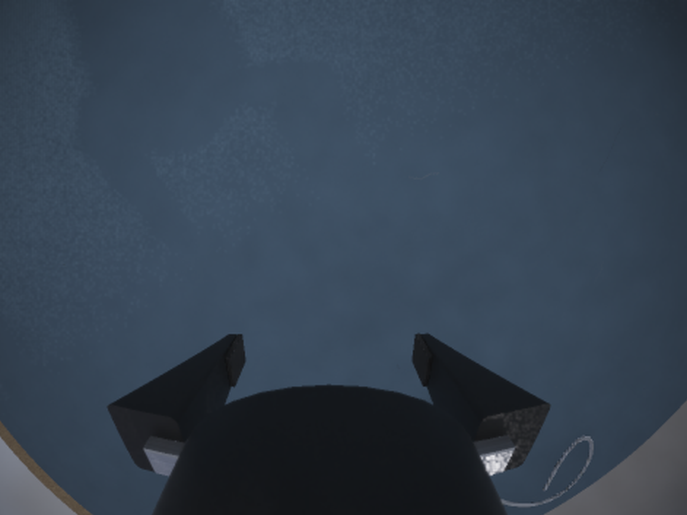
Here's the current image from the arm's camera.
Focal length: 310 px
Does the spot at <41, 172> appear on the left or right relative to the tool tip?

Left.

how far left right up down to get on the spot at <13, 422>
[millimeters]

Left by 385 millimetres, down by 173 millimetres.

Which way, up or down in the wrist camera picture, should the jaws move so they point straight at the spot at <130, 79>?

Up.

